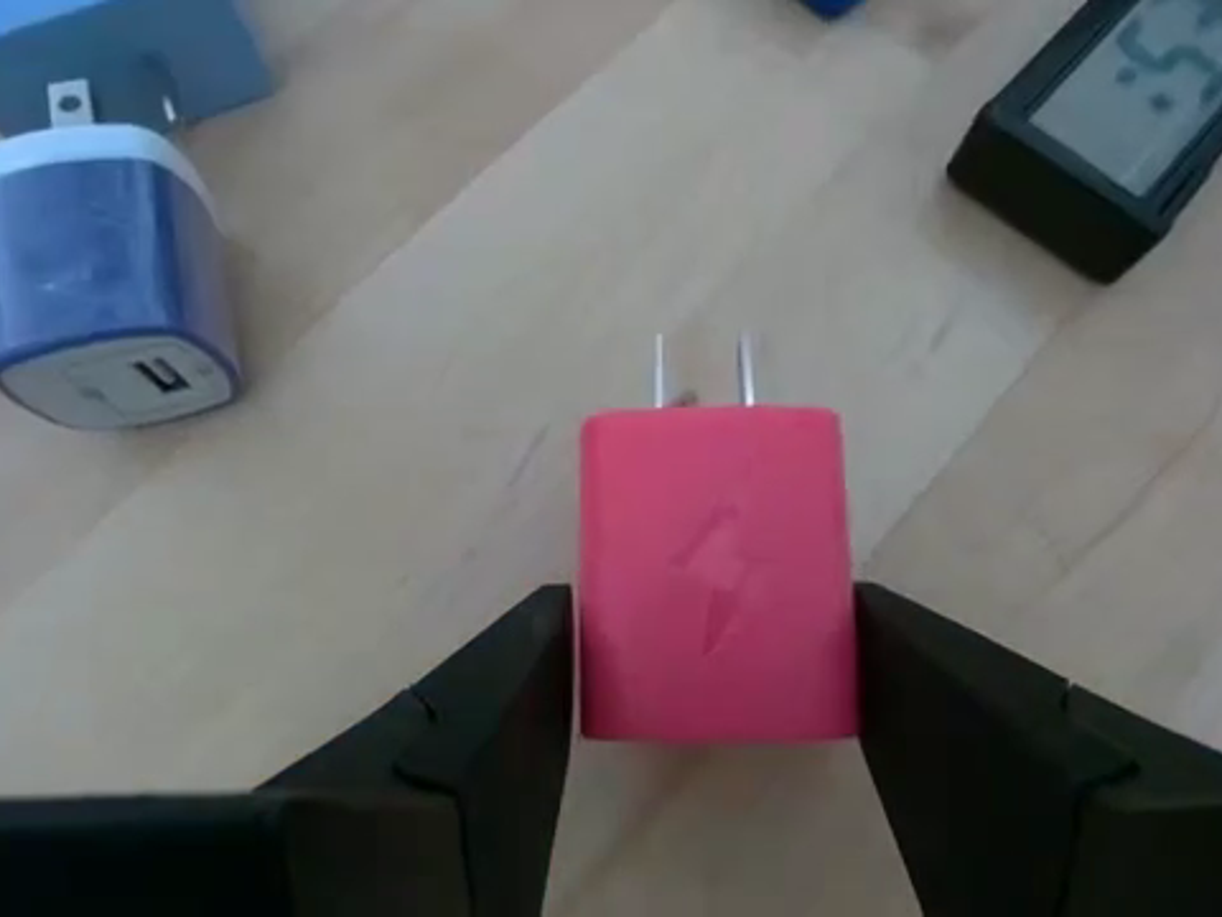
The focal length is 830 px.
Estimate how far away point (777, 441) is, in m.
0.100
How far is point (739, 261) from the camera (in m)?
0.143
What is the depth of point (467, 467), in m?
0.132
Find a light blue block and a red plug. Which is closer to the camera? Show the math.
Light blue block: pixel (154, 49), depth ~ 13.7 cm
Red plug: pixel (719, 653), depth ~ 9.4 cm
Depths: 9.4 < 13.7
Closer: red plug
